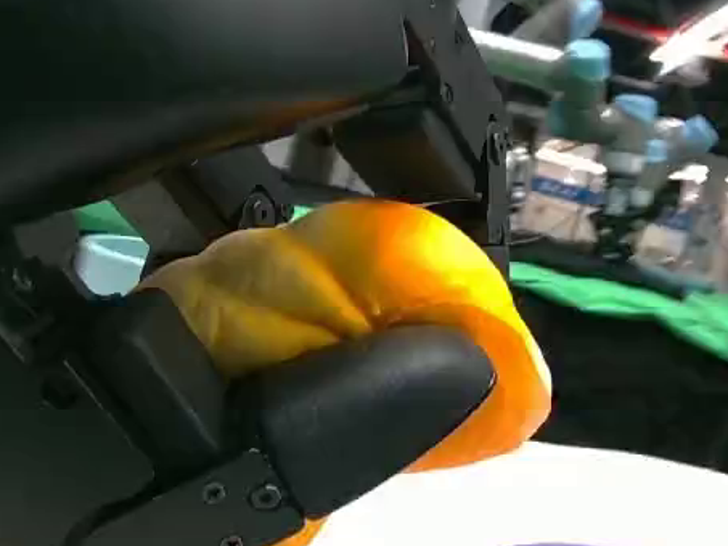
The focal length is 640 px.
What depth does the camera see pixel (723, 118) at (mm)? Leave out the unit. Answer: 5136
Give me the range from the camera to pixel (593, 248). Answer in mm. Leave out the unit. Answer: 1104
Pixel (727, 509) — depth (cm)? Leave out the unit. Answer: 43.3
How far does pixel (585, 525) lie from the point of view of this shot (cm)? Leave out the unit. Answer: 36.3
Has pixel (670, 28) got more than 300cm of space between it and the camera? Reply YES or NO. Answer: YES
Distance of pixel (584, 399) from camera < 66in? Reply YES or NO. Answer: YES
